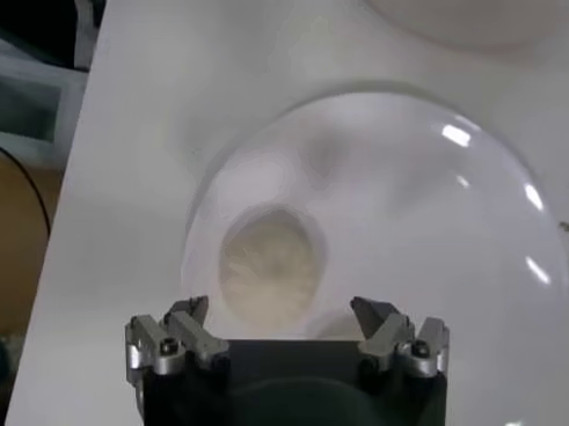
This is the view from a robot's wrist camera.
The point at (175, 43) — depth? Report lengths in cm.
~33.7 centimeters
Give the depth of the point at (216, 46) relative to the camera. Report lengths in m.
~0.339 meters
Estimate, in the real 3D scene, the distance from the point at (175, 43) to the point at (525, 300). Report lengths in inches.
~14.8 inches
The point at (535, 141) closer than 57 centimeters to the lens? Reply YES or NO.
YES
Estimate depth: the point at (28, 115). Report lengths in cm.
~83.7 centimeters
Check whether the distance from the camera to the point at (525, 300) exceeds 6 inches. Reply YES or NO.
YES
